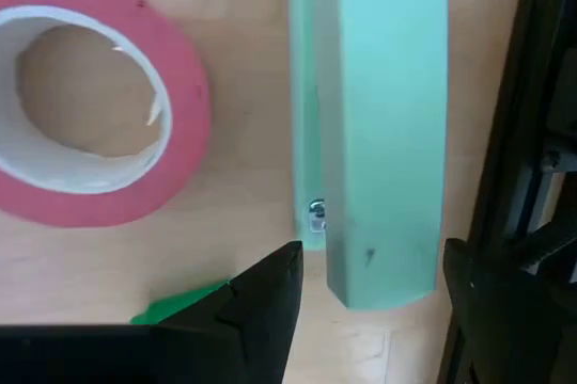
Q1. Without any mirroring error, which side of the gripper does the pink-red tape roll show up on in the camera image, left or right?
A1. left

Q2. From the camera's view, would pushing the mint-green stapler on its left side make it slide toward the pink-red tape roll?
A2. no

